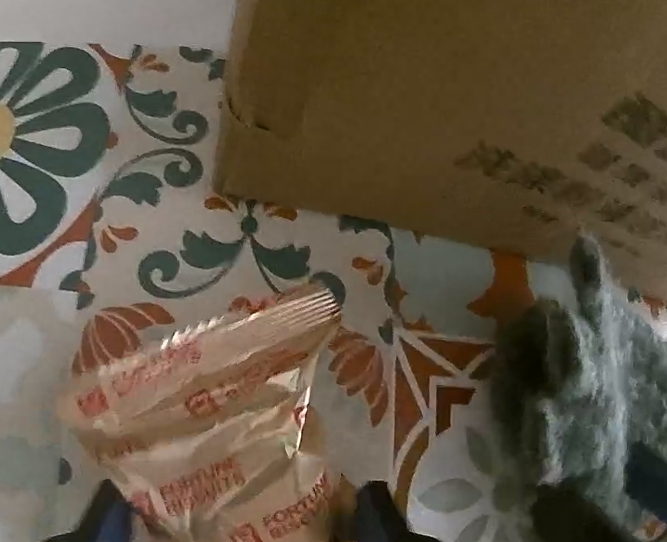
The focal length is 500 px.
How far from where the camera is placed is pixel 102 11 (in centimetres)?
15.7

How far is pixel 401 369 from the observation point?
0.149 meters

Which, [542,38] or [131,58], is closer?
[542,38]

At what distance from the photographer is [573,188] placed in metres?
0.118

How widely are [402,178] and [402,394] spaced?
6.3 cm

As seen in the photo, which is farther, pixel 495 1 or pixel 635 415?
pixel 635 415

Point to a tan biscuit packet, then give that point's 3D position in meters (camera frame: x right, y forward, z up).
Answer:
(225, 463), at (-0.021, 0.095, -0.039)

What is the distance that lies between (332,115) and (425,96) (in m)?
0.020

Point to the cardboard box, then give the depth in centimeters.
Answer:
(535, 22), 6.8 centimeters

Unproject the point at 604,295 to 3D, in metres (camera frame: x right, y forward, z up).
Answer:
(0.073, 0.121, -0.003)

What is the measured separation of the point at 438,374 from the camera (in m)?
0.152

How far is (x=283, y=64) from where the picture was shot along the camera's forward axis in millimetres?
86

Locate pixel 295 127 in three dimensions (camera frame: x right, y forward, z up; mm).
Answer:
(-7, 106, 31)

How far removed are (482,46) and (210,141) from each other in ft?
0.325

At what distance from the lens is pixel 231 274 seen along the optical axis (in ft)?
0.464

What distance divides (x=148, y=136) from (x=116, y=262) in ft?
0.140

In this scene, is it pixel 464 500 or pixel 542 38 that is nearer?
pixel 542 38

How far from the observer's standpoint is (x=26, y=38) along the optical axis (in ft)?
0.475

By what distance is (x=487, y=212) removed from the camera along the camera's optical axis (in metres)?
0.140
